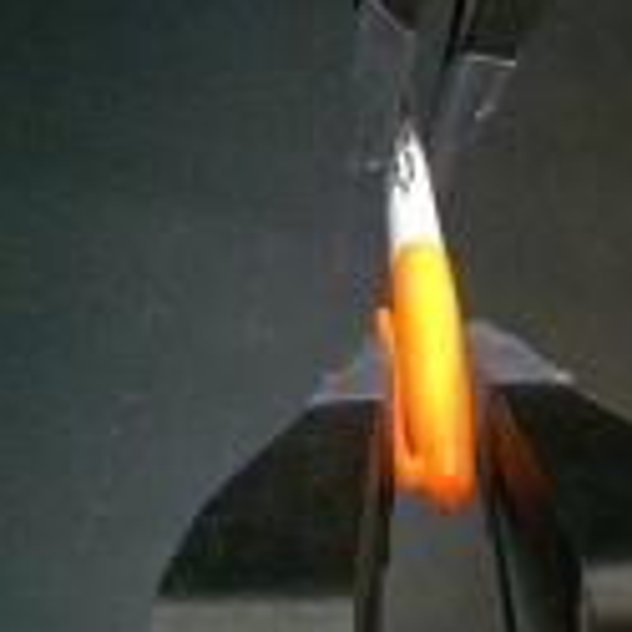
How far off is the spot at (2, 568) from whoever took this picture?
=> The spot at (2, 568) sits about 33.8 cm away.
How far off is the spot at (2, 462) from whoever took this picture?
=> The spot at (2, 462) sits about 36.0 cm away.
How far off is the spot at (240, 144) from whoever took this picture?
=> The spot at (240, 144) sits about 45.7 cm away.
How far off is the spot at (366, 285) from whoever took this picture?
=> The spot at (366, 285) sits about 41.0 cm away.
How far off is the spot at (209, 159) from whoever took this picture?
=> The spot at (209, 159) sits about 45.1 cm away.
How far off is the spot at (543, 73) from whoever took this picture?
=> The spot at (543, 73) sits about 49.7 cm away.
